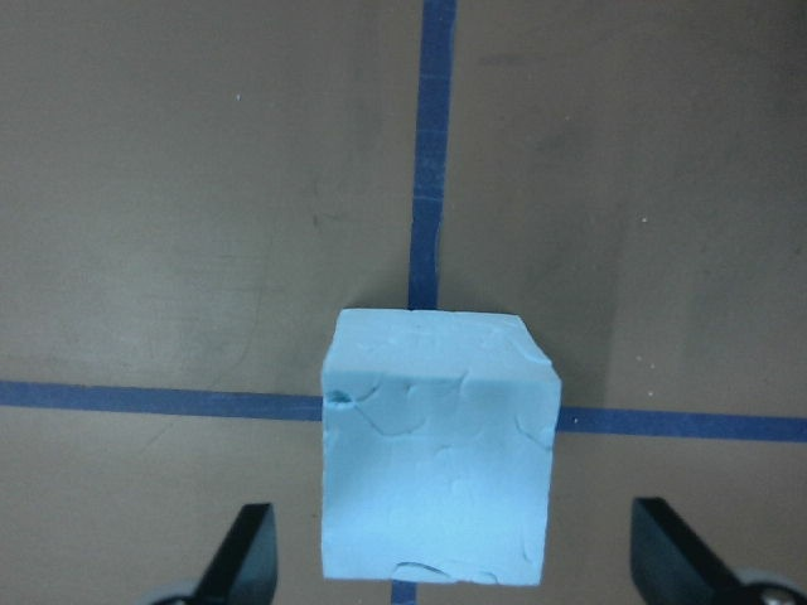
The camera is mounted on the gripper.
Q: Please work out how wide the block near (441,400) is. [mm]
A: 57 mm
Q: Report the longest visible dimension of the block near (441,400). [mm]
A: 81 mm
